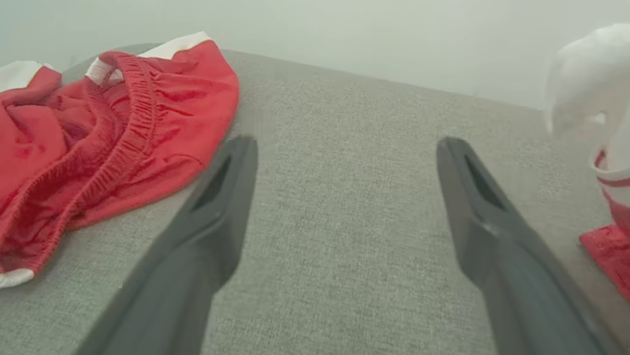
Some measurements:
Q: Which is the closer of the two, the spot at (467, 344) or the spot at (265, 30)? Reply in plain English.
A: The closer one is the spot at (467, 344).
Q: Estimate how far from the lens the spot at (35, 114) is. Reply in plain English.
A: 28.2 centimeters or so.
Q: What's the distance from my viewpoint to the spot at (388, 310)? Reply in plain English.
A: 24.1 centimeters, roughly.
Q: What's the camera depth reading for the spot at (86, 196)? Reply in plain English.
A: Looks like 25.8 centimeters.
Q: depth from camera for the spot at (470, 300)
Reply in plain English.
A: 24.8 centimeters.
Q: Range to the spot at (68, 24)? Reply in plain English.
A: Depth: 70.6 centimeters.
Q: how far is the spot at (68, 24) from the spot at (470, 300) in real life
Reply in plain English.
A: My estimate is 73.2 centimeters.
